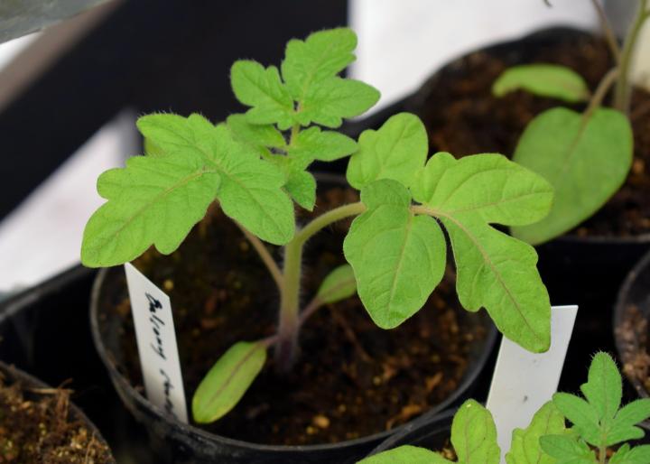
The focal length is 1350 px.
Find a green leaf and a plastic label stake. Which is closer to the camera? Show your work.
Green leaf: pixel (488, 247), depth ≈ 27.1 cm
Plastic label stake: pixel (157, 344), depth ≈ 30.4 cm
Comparison: 27.1 < 30.4
Closer: green leaf
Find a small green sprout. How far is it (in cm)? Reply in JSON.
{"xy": [283, 183], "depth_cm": 26.8}
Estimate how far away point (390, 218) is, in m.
0.267
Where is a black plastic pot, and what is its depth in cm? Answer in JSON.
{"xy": [220, 446], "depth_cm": 30.0}
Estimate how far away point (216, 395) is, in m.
0.314
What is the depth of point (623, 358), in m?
0.318
